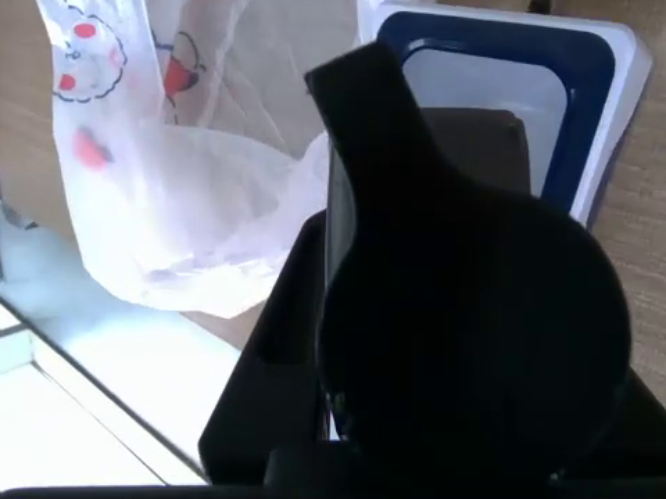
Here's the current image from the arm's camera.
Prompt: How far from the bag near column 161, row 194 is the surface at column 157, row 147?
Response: It comes to 34 mm.

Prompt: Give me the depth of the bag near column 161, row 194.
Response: 304 mm or so.

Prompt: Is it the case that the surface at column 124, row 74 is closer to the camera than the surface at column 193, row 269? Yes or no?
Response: no

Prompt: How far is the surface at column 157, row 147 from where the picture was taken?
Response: Somewhere near 312 mm.

